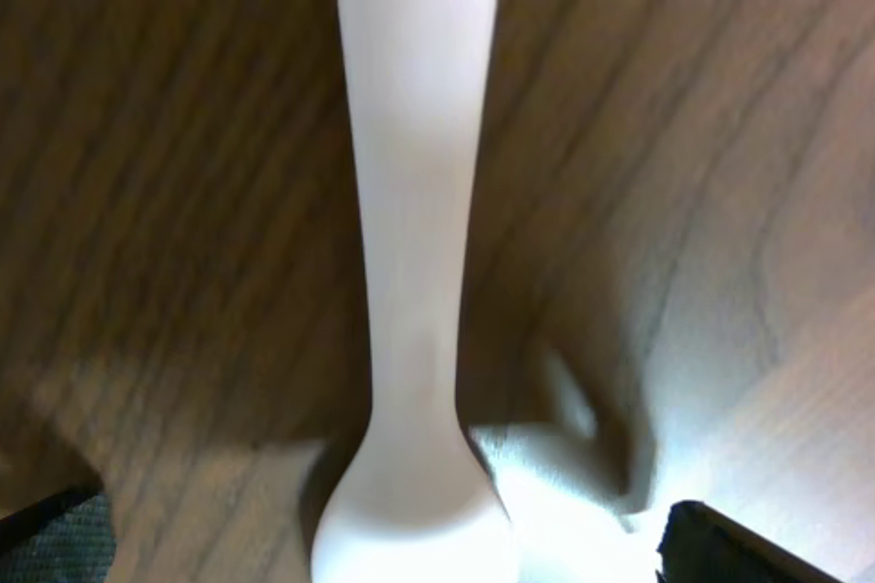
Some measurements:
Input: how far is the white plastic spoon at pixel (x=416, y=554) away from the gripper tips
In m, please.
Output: 0.007 m
